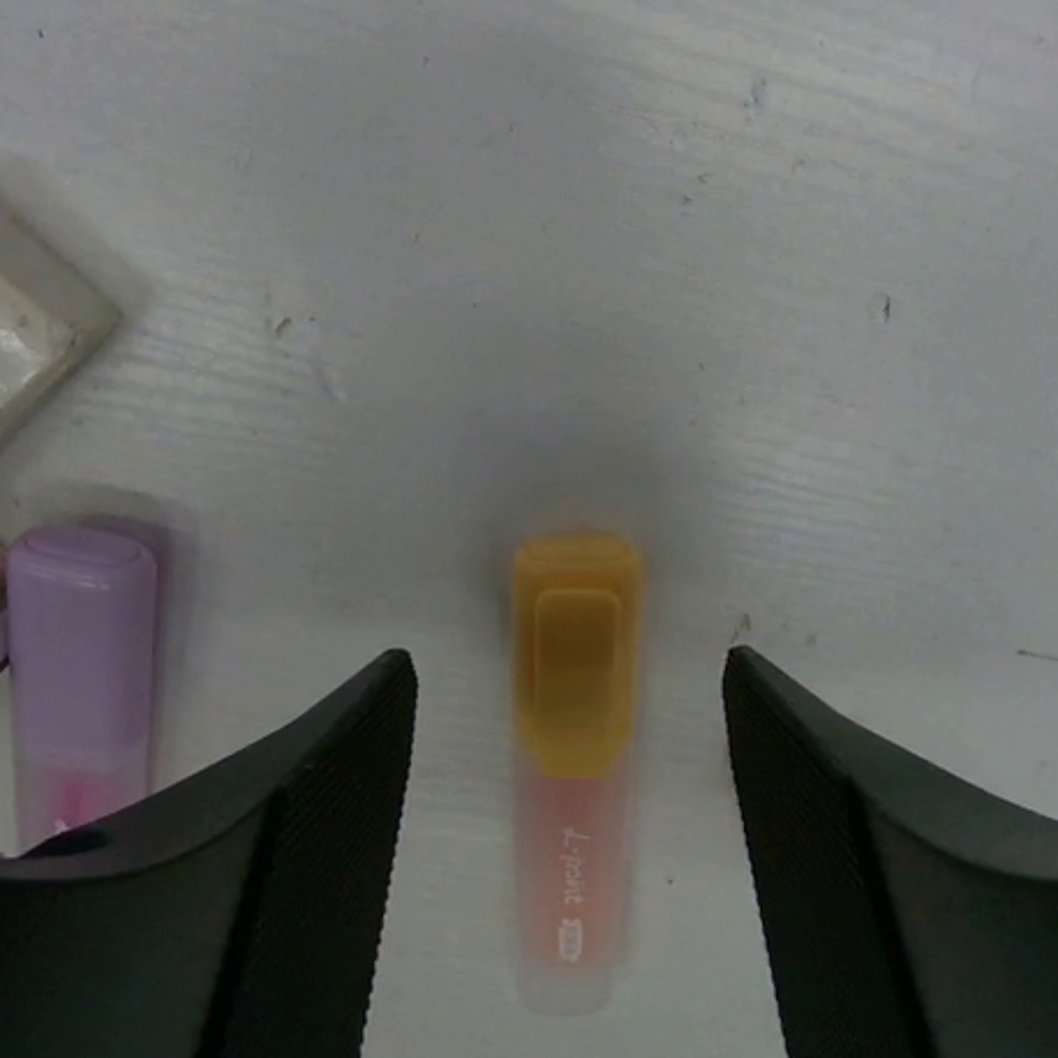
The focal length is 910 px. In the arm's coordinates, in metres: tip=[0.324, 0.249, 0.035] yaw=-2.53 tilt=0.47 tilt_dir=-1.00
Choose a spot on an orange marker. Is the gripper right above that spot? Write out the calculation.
Orange marker: pixel (576, 775)
Going straight down, the gripper lands at: (568, 616)
Error right in the picture ≈ 0.002 m
Error up in the picture ≈ -0.034 m
Picture right, in the arm's axes = (cos(yaw), sin(yaw)) = (cos(-2.53), sin(-2.53)) = (-0.819, -0.574)
Picture up, in the arm's axes = (-sin(yaw), cos(yaw)) = (0.574, -0.819)
Move = error right × picture right + error up × picture up = 0.002 × (-0.819, -0.574) + (-0.034) × (0.574, -0.819) = (-0.021, 0.027) m
Target = tip + move = (0.324, 0.249) + (-0.021, 0.027) = (0.303, 0.276) m
Length of the move = √((-0.021)² + 0.027²) = 0.034 m
Lined up (within 0.02 m)? 0.034 ≥ 0.02, so no
